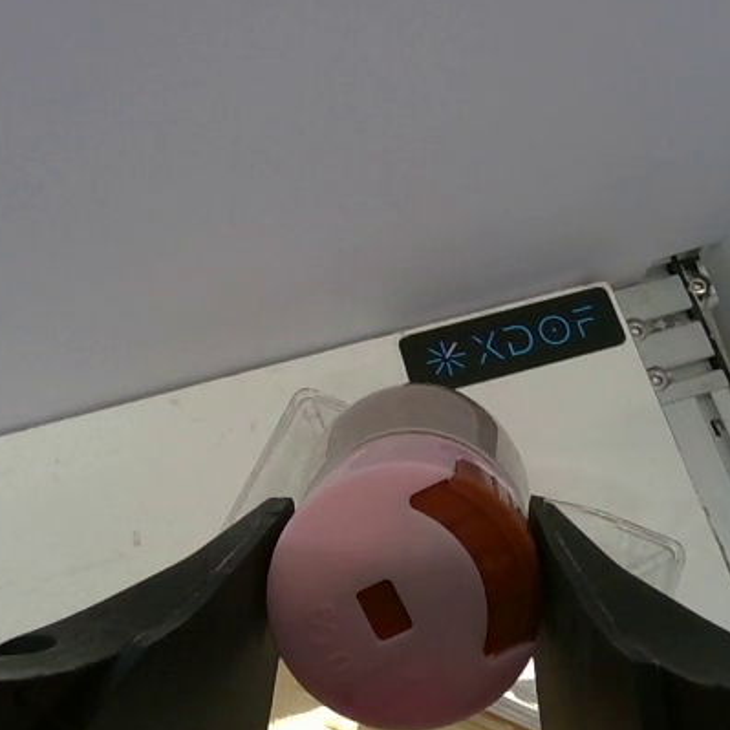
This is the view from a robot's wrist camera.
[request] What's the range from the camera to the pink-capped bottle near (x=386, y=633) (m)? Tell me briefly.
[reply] The camera is separated from the pink-capped bottle near (x=386, y=633) by 0.114 m.
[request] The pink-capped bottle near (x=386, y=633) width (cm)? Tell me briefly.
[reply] Edge to edge, the pink-capped bottle near (x=386, y=633) spans 4.3 cm.
